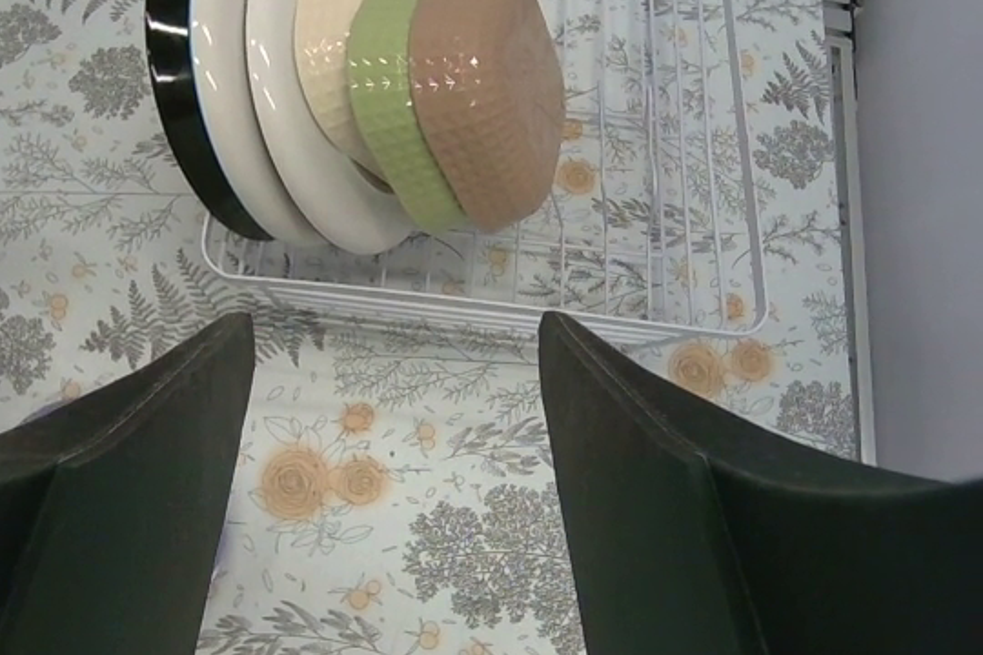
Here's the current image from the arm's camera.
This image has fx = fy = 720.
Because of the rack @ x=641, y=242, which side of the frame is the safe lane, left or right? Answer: Left
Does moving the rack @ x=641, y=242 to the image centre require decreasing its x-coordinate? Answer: Yes
